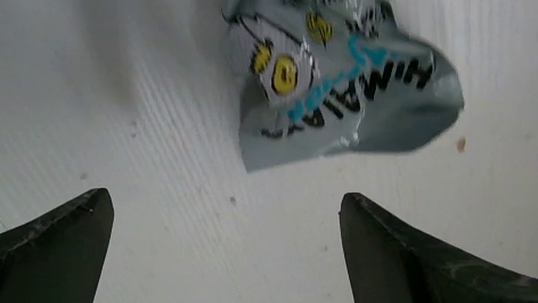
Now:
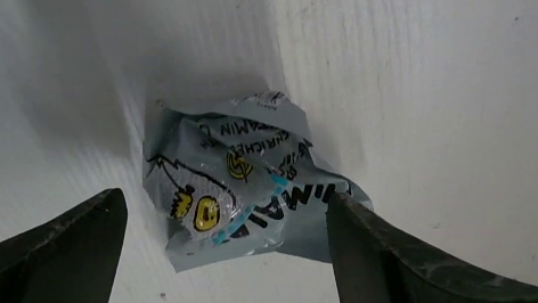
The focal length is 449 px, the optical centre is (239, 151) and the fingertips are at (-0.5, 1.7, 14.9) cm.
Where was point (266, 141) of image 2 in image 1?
out of view
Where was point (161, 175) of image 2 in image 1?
[240, 32]
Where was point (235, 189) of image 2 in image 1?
[314, 52]
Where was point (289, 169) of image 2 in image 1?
[371, 28]
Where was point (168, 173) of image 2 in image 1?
[247, 28]
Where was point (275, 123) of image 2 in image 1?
out of view
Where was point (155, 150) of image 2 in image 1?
[235, 8]
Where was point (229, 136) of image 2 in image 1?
out of view
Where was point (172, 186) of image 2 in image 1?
[251, 39]
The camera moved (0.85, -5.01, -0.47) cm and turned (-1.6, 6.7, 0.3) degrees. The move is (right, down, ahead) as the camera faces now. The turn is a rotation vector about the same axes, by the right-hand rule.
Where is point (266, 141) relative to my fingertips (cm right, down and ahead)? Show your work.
Match in image 1: out of view, so can't triangulate
Depth by eye ≈ 14.5 cm
Right of the camera = (x - centre x) × depth / focal length = (266 - 239) × 14.5 / 449 = 0.9 cm
Down from the camera = (y - centre y) × depth / focal length = (141 - 151) × 14.5 / 449 = -0.3 cm
Offset = (right, down, depth) - fingertips = (0.9, -0.3, 14.5) - (-0.5, 1.7, 14.9) = (1.4, -2.0, -0.4) cm
Between the fingers? maybe
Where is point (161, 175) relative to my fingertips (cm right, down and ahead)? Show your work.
Match in image 1: (240, 32)
Lens distortion: small
Without the rotation = (240, 32) rotated by (1.6, -6.7, -0.3) degrees = (186, 18)
Disparity in y = 18 - 175 = -157 px
Pixels from centre = 18 - 151 = -133 px
Depth = (focal length × move down - pixels from centre × move ahead) / disparity = (449 × (-5.01) - (-133) × (-0.47)) / (-157) = (-2249.49 - 62.51) / (-157) = -2312 / (-157) = 14.7 cm
Right of the camera = (x - centre x) × depth / focal length = (161 - 239) × 14.7 / 449 = -2.6 cm
Down from the camera = (y - centre y) × depth / focal length = (175 - 151) × 14.7 / 449 = 0.8 cm
Offset = (right, down, depth) - fingertips = (-2.6, 0.8, 14.7) - (-0.5, 1.7, 14.9) = (-2.1, -0.9, -0.2) cm
Between the fingers? maybe
